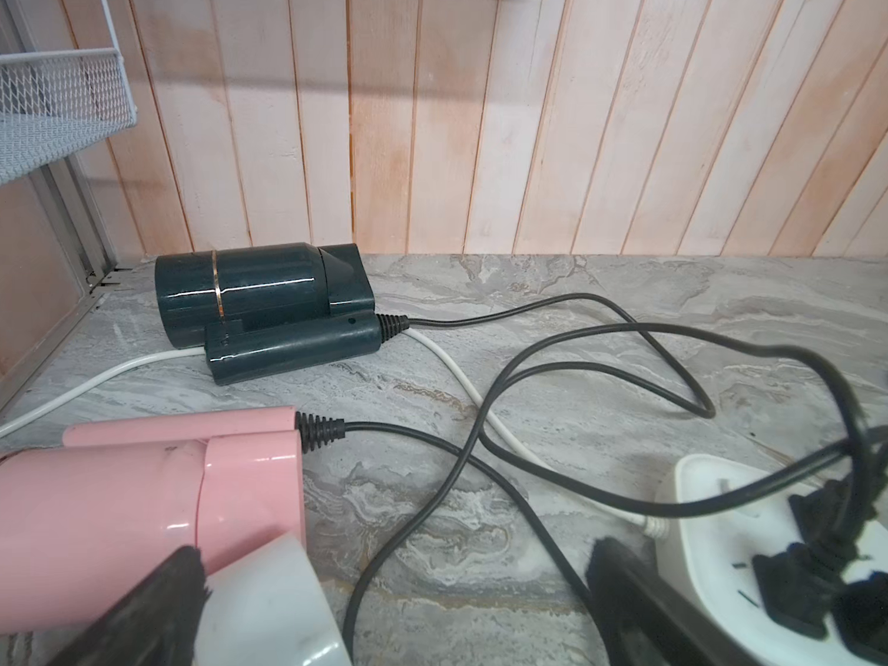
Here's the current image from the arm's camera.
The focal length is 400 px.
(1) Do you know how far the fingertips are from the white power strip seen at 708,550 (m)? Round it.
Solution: approximately 0.17 metres
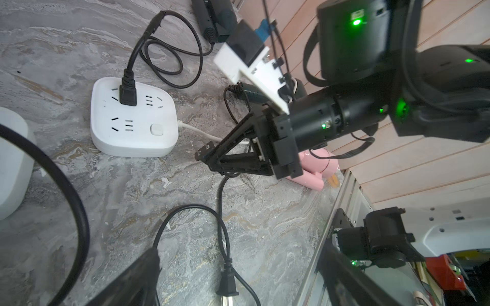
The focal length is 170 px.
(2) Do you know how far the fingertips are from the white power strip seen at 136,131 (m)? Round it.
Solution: approximately 0.19 metres
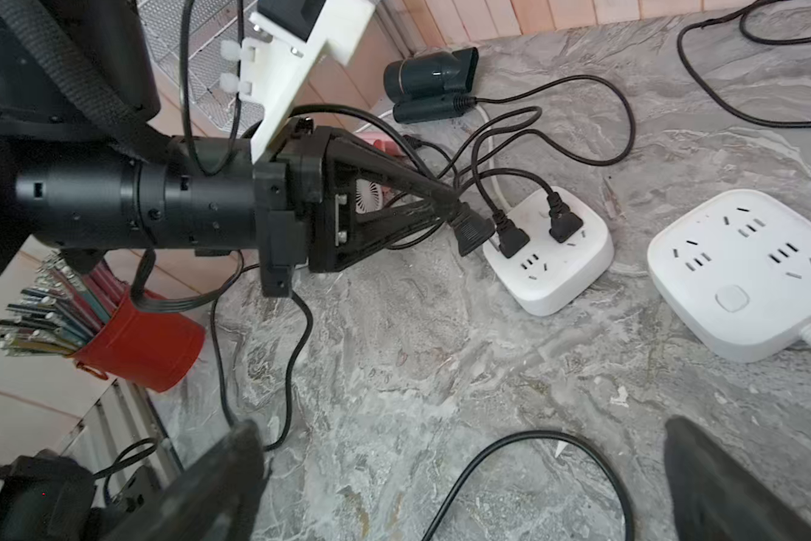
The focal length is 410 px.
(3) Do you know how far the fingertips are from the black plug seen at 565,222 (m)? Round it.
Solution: approximately 0.27 metres
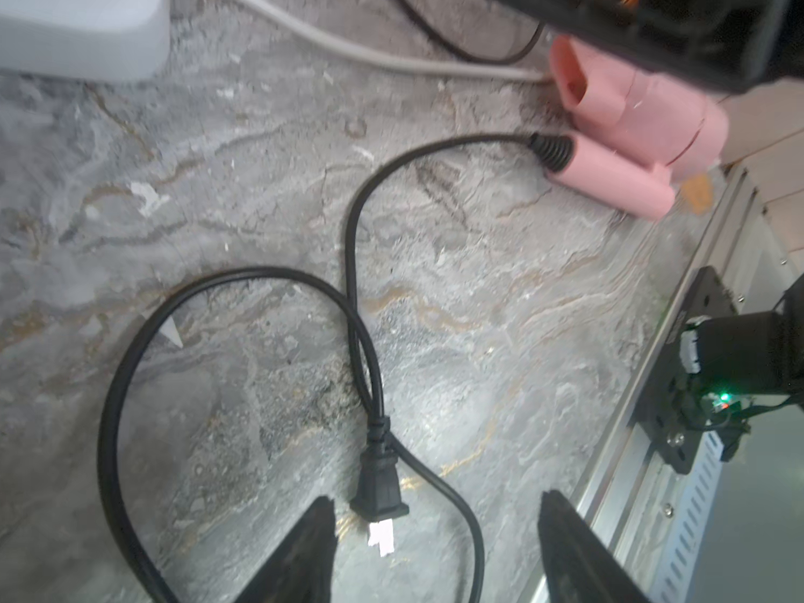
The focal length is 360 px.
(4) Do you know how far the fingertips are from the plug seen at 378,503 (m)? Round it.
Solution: approximately 0.06 metres
